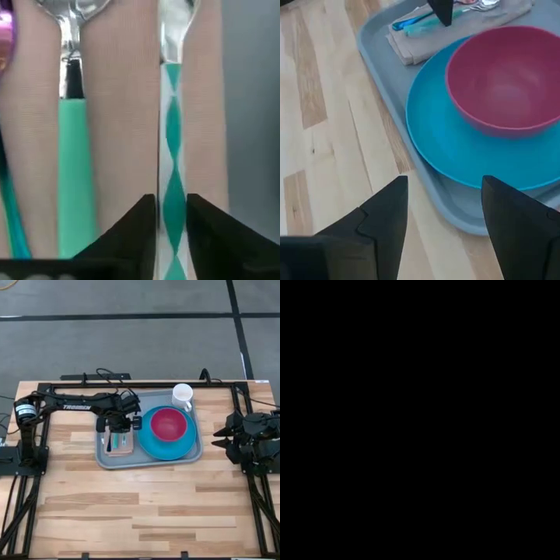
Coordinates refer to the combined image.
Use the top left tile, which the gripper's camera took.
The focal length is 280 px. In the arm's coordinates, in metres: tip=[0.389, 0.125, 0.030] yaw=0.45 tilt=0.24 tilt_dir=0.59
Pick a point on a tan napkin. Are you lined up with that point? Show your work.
Tan napkin: at (124, 113)
Spot straight below the gripper: (157, 181)
Offset right in the picture: about -0.014 m
Offset up in the picture: about 0.032 m
Picture right, in the arm's axes = (cos(yaw), sin(yaw)) = (cos(0.45), sin(0.45)) = (0.900, 0.435)
Picture up, in the arm's axes = (-sin(yaw), cos(yaw)) = (-0.435, 0.900)
Move = offset right * picture right + offset up * picture up = -0.014 * (0.900, 0.435) + 0.032 * (-0.435, 0.900) = (-0.027, 0.023) m
Target = tip + move = (0.389, 0.125) + (-0.027, 0.023) = (0.362, 0.148) m
Length of the move = sqrt((-0.027)^2 + 0.023^2) = 0.035 m
Lined up (within 0.02 m)? 0.035 >= 0.02, so no
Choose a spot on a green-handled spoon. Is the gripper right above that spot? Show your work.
Green-handled spoon: at (74, 129)
Spot straight below the gripper: (157, 181)
Offset right in the picture: about -0.036 m
Offset up in the picture: about 0.026 m
Picture right, in the arm's axes = (cos(yaw), sin(yaw)) = (cos(0.45), sin(0.45)) = (0.900, 0.435)
Picture up, in the arm's axes = (-sin(yaw), cos(yaw)) = (-0.435, 0.900)
Move = offset right * picture right + offset up * picture up = -0.036 * (0.900, 0.435) + 0.026 * (-0.435, 0.900) = (-0.044, 0.008) m
Target = tip + move = (0.389, 0.125) + (-0.044, 0.008) = (0.345, 0.133) m
Length of the move = sqrt((-0.044)^2 + 0.008^2) = 0.045 m
Lined up (within 0.02 m)? 0.045 >= 0.02, so no
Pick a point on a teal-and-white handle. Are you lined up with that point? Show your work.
Teal-and-white handle: at (172, 129)
Spot straight below the gripper: (157, 181)
Offset right in the picture: about 0.007 m
Offset up in the picture: about 0.024 m
Picture right, in the arm's axes = (cos(yaw), sin(yaw)) = (cos(0.45), sin(0.45)) = (0.900, 0.435)
Picture up, in the arm's axes = (-sin(yaw), cos(yaw)) = (-0.435, 0.900)
Move = offset right * picture right + offset up * picture up = 0.007 * (0.900, 0.435) + 0.024 * (-0.435, 0.900) = (-0.004, 0.025) m
Target = tip + move = (0.389, 0.125) + (-0.004, 0.025) = (0.385, 0.150) m
Length of the move = sqrt((-0.004)^2 + 0.025^2) = 0.025 m
Lined up (within 0.02 m)? 0.025 >= 0.02, so no
